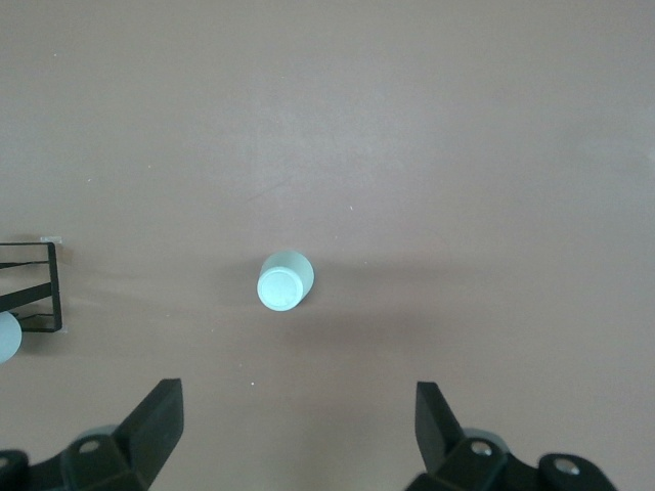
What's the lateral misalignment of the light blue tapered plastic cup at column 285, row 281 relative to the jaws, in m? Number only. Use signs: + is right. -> -0.041
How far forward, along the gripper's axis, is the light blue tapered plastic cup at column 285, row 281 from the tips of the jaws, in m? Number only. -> 0.316
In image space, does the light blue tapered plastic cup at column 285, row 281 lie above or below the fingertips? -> above
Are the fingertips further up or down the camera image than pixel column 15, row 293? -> down
